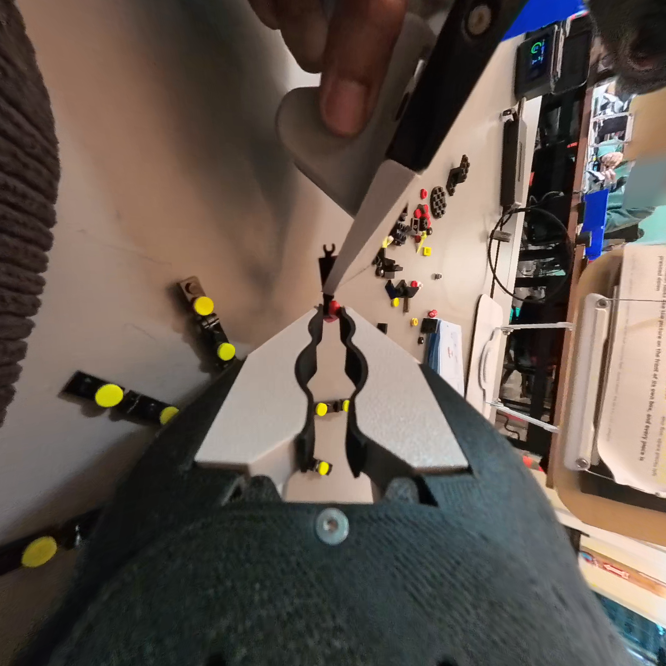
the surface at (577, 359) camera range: 34.3 centimeters
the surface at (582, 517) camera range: 33.8 centimeters
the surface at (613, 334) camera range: 32.7 centimeters
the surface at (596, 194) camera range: 143.6 centimeters
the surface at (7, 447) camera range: 8.9 centimeters
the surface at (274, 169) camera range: 15.1 centimeters
